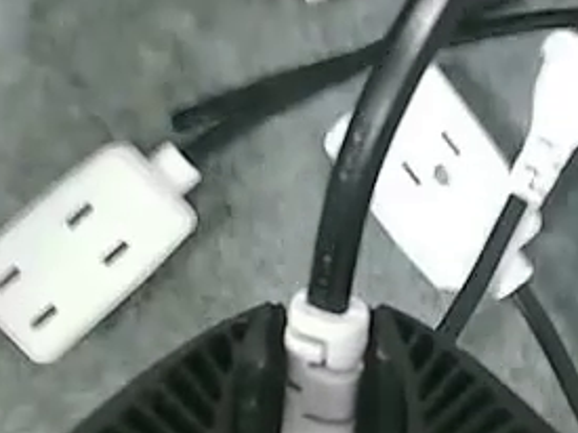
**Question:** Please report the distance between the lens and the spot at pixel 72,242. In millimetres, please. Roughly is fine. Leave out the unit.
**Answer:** 224

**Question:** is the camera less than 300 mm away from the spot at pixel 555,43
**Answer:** Yes

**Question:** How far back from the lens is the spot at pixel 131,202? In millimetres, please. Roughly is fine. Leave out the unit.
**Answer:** 225

